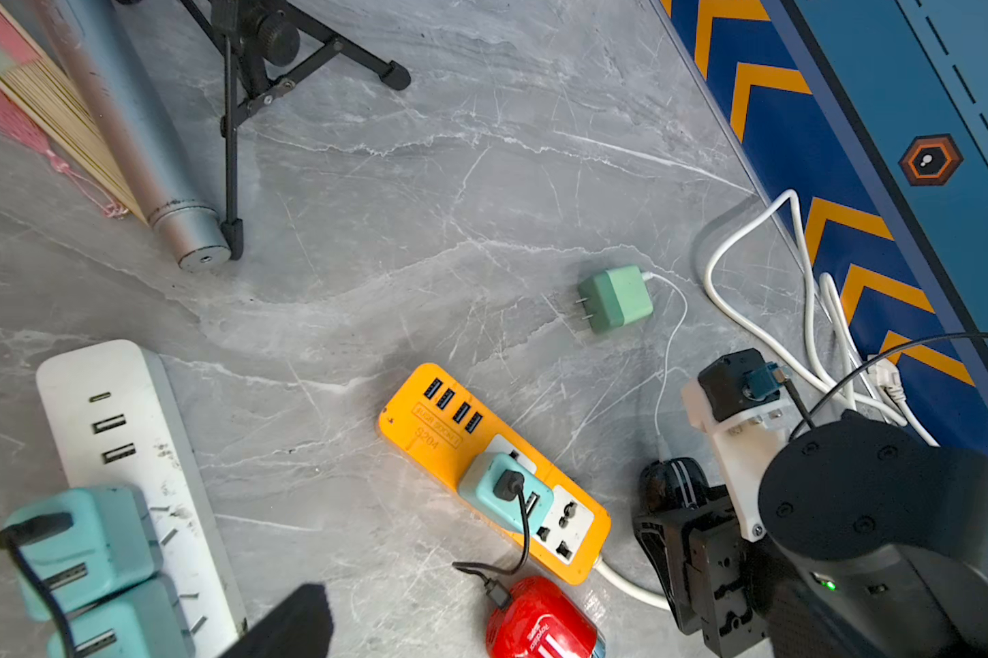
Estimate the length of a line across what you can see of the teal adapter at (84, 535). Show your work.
Actual size ≈ 4.0 cm
Opposite edges: (65, 491), (110, 594)
Apparent size = √((110 − 65)² + (594 − 491)²) = 112 px
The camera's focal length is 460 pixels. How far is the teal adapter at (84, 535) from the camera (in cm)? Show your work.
Distance = focal length × actual size / apparent size = 460 × 4.0 / 112 = 16.4 cm
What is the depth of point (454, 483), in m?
0.27
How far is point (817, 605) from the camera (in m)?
0.09
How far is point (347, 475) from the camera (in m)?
0.28
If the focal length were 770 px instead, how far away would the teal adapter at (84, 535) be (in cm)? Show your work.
Distance = focal length × actual size / apparent size = 770 × 4.0 / 112 = 27.5 cm
